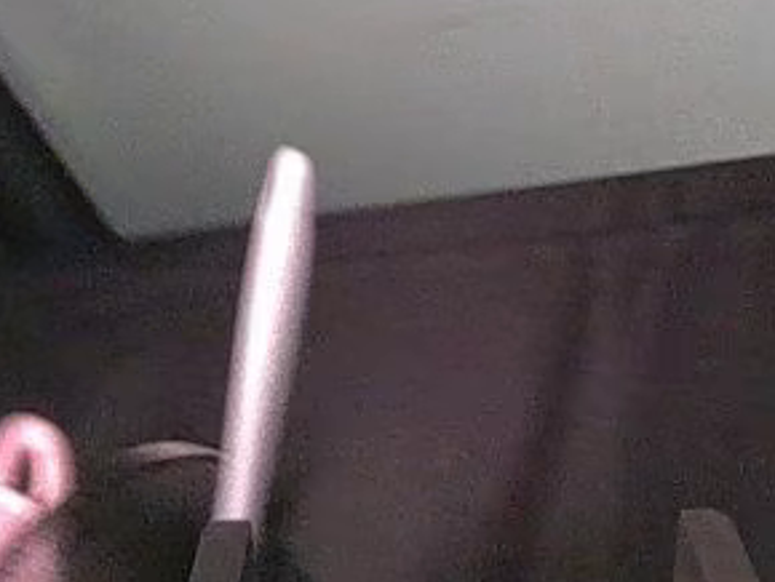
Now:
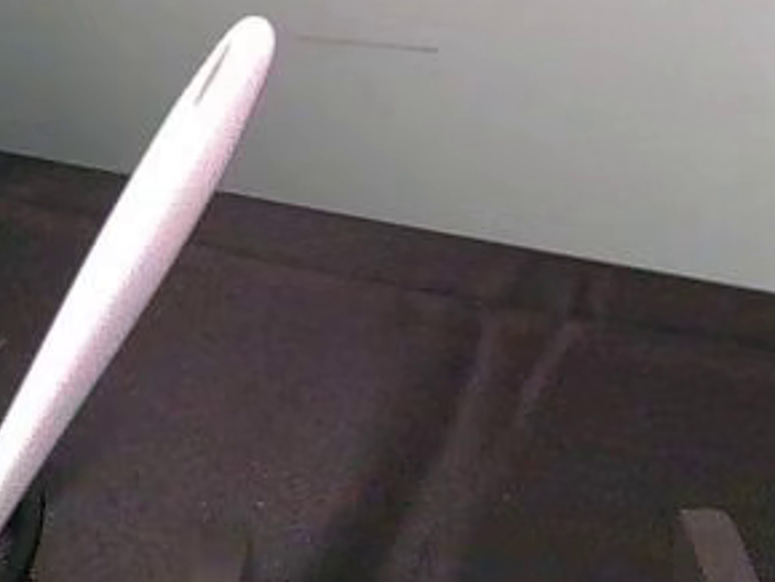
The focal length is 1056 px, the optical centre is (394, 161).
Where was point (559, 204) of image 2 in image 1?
[671, 102]
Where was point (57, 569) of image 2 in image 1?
[322, 542]
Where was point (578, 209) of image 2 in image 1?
[689, 101]
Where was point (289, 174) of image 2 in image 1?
[426, 155]
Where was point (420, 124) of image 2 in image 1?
[522, 74]
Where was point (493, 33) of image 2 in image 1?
out of view
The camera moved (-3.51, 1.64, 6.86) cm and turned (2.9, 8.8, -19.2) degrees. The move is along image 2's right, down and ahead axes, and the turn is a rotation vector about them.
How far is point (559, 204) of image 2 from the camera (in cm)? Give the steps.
Same point in image 1: (671, 102)
Lens distortion: small
Corrected for the turn = (671, 102) rotated by (-2.9, -8.8, 19.2) degrees = (501, 221)
Disparity in x = 501 - 559 = -58 px
Pixels from centre = 501 - 394 = 107 px
Depth = (focal length * move right - pixels from centre * move ahead) / disparity = (1056 * (-3.51) - 107 * 6.86) / (-58) = (-3706.56 - 734.02) / (-58) = -4440.58 / (-58) = 76.6 cm
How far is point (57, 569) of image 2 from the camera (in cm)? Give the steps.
Same point in image 1: (322, 542)
Lens distortion: small
Corrected for the turn = (322, 542) rotated by (-2.9, -8.8, 19.2) degrees = (18, 541)
Disparity in x = 18 - 57 = -39 px
Pixels from centre = 18 - 394 = -376 px
Depth = (focal length * move right - pixels from centre * move ahead) / disparity = (1056 * (-3.51) - (-376) * 6.86) / (-39) = (-3706.56 - (-2579.36)) / (-39) = -1127.2 / (-39) = 28.9 cm
